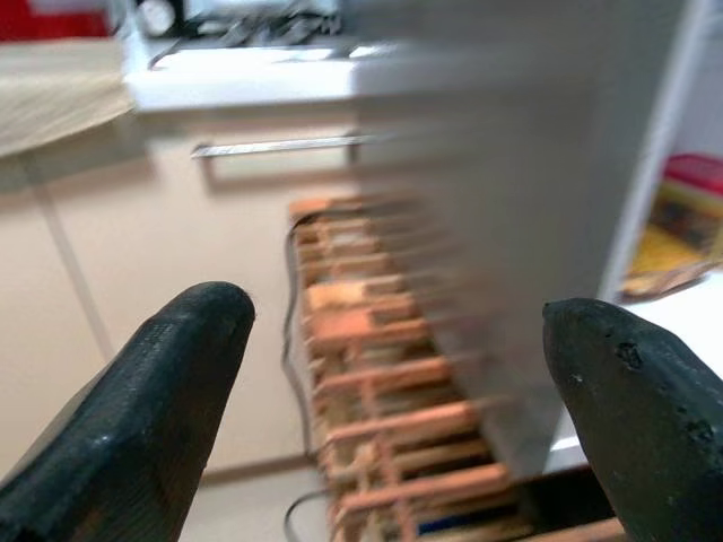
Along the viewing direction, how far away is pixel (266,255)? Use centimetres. 62.6 centimetres, roughly.
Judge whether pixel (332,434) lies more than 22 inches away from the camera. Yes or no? no
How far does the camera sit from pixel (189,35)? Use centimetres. The depth is 85.4 centimetres.
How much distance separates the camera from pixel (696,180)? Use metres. 0.349 metres or so.
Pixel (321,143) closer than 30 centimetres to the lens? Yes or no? no
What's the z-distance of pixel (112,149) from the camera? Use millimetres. It's about 520 millimetres away.
